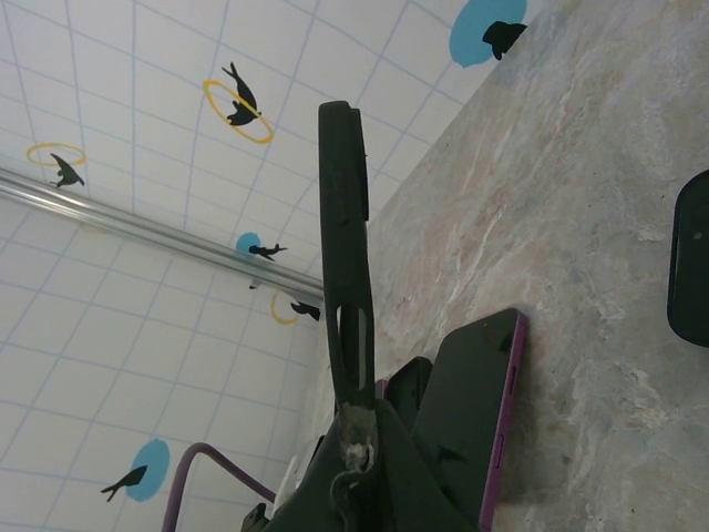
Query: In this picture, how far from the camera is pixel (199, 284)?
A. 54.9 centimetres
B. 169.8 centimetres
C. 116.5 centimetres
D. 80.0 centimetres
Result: D. 80.0 centimetres
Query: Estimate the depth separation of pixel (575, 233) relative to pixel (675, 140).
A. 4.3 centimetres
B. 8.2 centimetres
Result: A. 4.3 centimetres
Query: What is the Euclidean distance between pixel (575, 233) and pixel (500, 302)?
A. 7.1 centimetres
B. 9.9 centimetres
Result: A. 7.1 centimetres
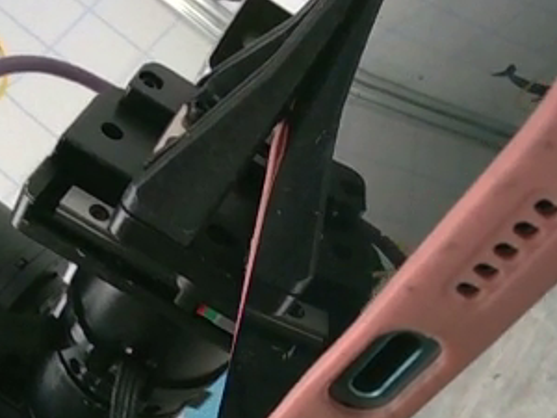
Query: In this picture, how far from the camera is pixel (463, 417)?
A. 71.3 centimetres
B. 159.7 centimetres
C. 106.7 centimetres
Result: A. 71.3 centimetres
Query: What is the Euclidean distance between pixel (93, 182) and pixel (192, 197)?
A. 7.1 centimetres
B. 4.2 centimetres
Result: B. 4.2 centimetres
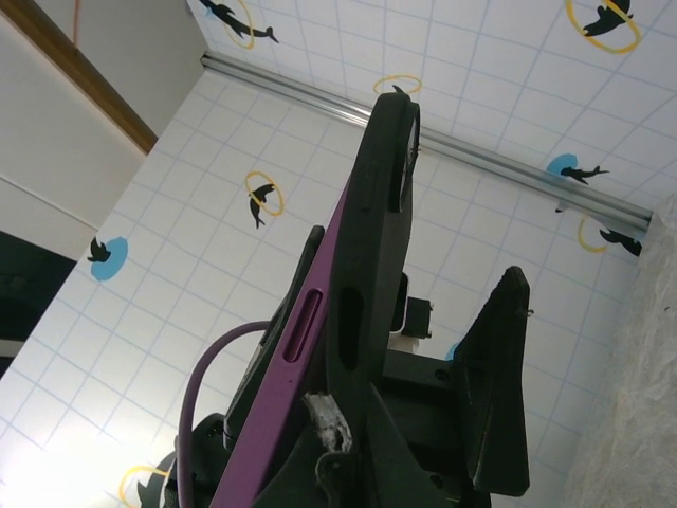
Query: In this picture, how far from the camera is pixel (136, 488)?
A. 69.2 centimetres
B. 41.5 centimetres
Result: A. 69.2 centimetres
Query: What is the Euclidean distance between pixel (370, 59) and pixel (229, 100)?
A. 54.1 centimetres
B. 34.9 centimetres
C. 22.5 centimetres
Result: B. 34.9 centimetres
